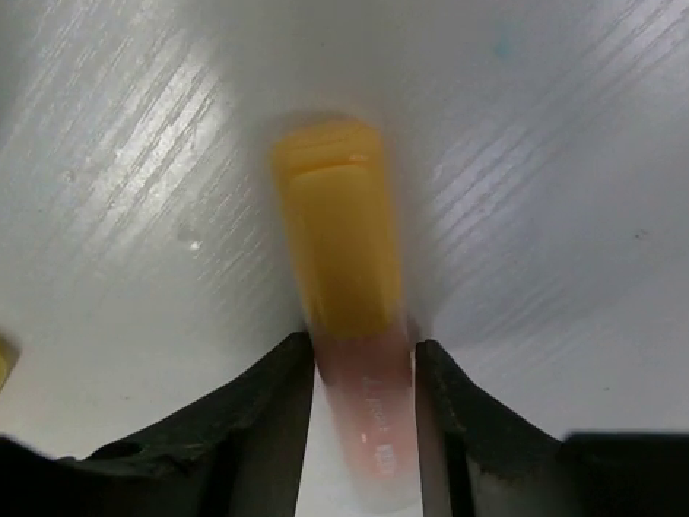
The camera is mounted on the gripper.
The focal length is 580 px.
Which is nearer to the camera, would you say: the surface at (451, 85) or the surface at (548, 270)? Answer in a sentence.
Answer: Weighing the surface at (451, 85) against the surface at (548, 270) for camera distance, the nearer is the surface at (451, 85).
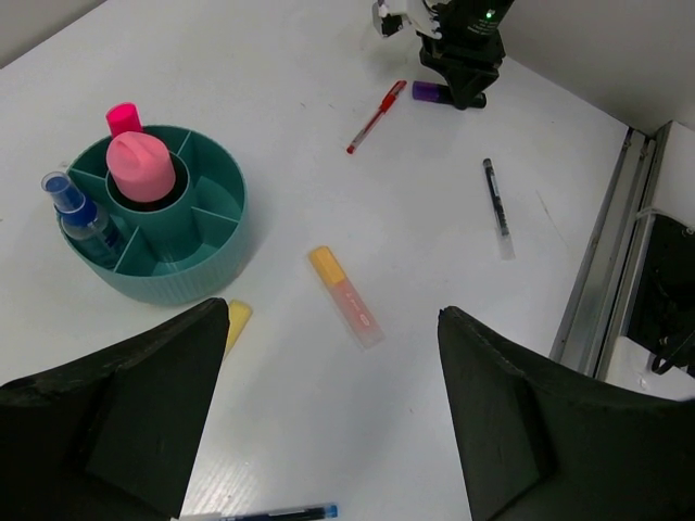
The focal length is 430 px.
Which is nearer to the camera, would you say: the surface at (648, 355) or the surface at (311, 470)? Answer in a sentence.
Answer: Weighing the surface at (648, 355) against the surface at (311, 470) for camera distance, the nearer is the surface at (311, 470).
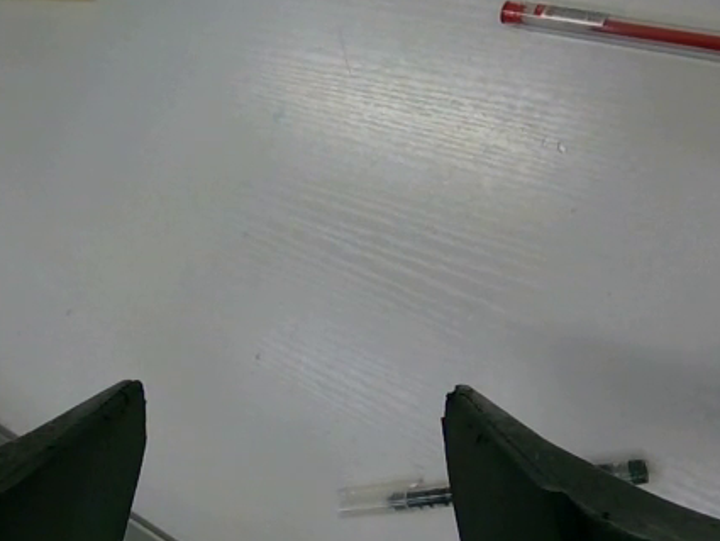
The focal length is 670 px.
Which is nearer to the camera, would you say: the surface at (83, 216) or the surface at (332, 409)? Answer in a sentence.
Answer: Weighing the surface at (83, 216) against the surface at (332, 409) for camera distance, the nearer is the surface at (332, 409).
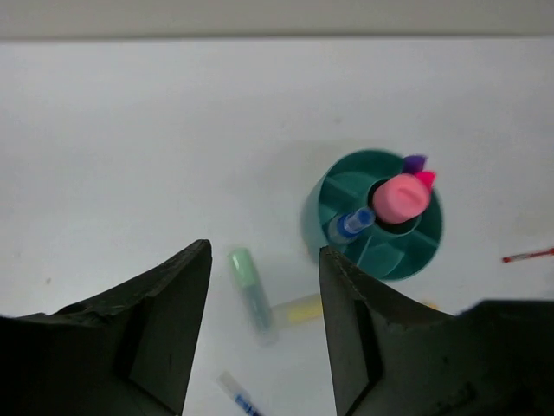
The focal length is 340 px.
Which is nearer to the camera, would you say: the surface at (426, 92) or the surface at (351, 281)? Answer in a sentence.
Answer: Weighing the surface at (426, 92) against the surface at (351, 281) for camera distance, the nearer is the surface at (351, 281).
